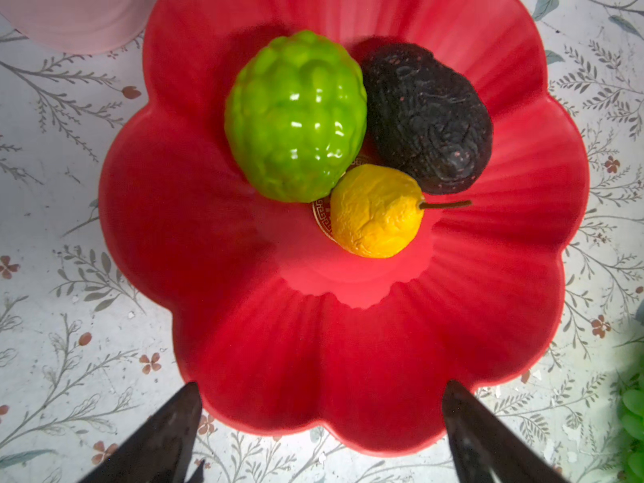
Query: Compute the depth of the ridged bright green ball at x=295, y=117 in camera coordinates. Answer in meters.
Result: 0.108m
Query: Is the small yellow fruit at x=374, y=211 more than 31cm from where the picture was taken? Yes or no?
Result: no
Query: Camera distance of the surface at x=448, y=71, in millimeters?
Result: 145mm
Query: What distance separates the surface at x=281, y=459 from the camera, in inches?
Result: 7.1in
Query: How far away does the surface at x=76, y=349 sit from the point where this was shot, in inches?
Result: 6.2in
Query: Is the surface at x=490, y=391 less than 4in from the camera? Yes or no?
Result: no
